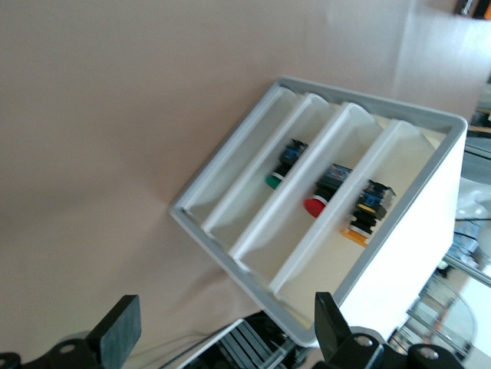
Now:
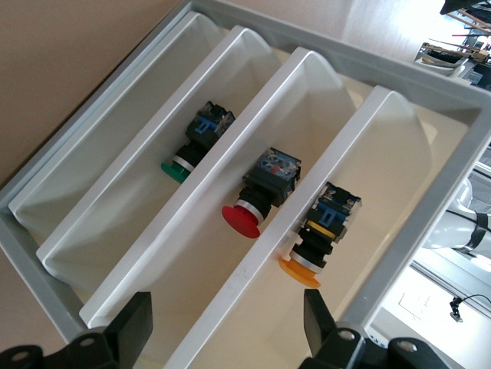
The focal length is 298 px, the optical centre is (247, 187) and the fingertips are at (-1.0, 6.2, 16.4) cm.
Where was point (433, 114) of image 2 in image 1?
[431, 132]
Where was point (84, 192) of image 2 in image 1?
[219, 199]
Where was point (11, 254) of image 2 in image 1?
[187, 227]
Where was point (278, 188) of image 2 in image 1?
[337, 186]
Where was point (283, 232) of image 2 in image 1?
[336, 206]
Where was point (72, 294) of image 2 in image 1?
[221, 247]
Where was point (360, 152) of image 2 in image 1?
[390, 161]
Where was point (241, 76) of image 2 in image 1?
[312, 122]
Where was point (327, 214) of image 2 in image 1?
[370, 199]
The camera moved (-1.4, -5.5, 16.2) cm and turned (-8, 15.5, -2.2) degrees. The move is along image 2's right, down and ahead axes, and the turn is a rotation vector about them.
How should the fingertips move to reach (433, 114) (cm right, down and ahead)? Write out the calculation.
Same point in image 1: (431, 132)
Lens distortion: small
With the camera's turn undone = (431, 132) rotated by (8, -15.5, 2.2) degrees = (340, 102)
Disparity in x = 340 − 433 = -93 px
Pixels from centre = 340 − 247 = 93 px
Depth = (focal length × move right − pixels from centre × move ahead) / disparity = (298 × (-1.4) − 93 × 16.2) / (-93) = (-417.2 − 1506.6) / (-93) = -1923.8 / (-93) = 20.7 cm
Right of the camera = (x − centre x) × depth / focal length = (433 − 247) × 20.7 / 298 = 12.9 cm
Down from the camera = (y − centre y) × depth / focal length = (114 − 187) × 20.7 / 298 = -5.1 cm
From the fingertips = (right, down, depth) − fingertips = (12.9, -5.1, 20.7) − (-1.0, 6.2, 16.4) = (13.9, -11.3, 4.3) cm
Between the fingers? no
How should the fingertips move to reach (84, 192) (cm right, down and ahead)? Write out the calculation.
Same point in image 1: (219, 199)
Lens distortion: small
With the camera's turn undone = (219, 199) rotated by (8, -15.5, 2.2) degrees = (133, 154)
Disparity in x = 133 − 84 = 49 px
Pixels from centre = 133 − 247 = -114 px
Depth = (focal length × move right − pixels from centre × move ahead) / disparity = (298 × (-1.4) − (-114) × 16.2) / 49 = (-417.2 − (-1846.8)) / 49 = 1429.6 / 49 = 29.2 cm
Right of the camera ≈ -16.2 cm
Down from the camera ≈ 0.5 cm
From the fingertips = (right, down, depth) − fingertips = (-16.2, 0.5, 29.2) − (-1.0, 6.2, 16.4) = (-15.2, -5.7, 12.8) cm
Between the fingers? no
